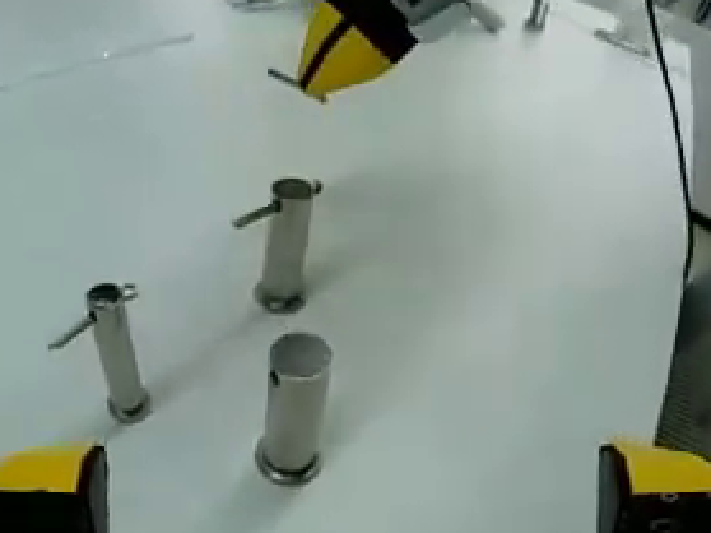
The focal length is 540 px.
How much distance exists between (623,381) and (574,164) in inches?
10.60

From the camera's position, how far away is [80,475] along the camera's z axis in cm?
8.8

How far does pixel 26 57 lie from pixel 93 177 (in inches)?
11.45

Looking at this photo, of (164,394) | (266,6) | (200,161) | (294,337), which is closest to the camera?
(294,337)

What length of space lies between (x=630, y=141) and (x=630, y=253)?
0.270 metres

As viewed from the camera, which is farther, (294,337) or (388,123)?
(388,123)

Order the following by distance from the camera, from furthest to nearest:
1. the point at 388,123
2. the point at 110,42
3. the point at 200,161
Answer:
1. the point at 110,42
2. the point at 388,123
3. the point at 200,161

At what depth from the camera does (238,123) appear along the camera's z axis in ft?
1.379

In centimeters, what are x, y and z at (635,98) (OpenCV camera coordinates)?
(44.5, -25.6, 74.1)

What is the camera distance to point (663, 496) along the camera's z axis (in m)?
0.086

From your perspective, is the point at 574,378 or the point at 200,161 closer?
the point at 574,378

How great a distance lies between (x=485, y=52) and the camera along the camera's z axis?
0.750 m

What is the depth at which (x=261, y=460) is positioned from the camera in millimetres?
199

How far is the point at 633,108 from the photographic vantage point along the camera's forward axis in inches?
26.91

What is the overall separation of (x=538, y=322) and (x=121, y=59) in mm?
478

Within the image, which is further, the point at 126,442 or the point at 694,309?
the point at 694,309

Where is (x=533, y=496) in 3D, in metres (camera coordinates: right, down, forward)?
(0.075, 0.098, 0.207)

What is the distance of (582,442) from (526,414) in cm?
3.2

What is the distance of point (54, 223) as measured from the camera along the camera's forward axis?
0.939 ft

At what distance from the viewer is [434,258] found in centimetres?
32.5

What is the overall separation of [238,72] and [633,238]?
40.1 centimetres

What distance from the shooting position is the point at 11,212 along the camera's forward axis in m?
0.285

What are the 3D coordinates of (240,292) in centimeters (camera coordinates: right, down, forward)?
(-5.9, 1.4, 27.4)
